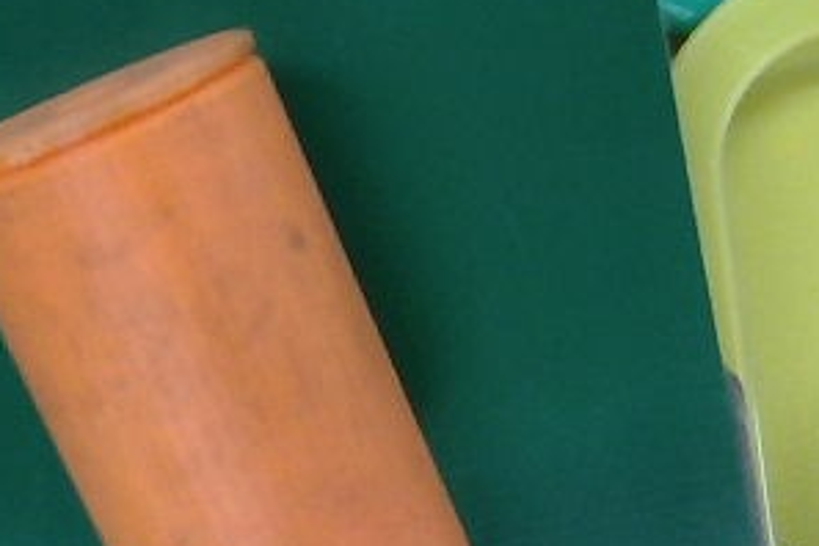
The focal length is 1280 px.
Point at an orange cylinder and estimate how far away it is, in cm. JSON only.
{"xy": [142, 224], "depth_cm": 14.7}
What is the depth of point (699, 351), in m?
0.20
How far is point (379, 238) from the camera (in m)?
0.19
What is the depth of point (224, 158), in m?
0.15
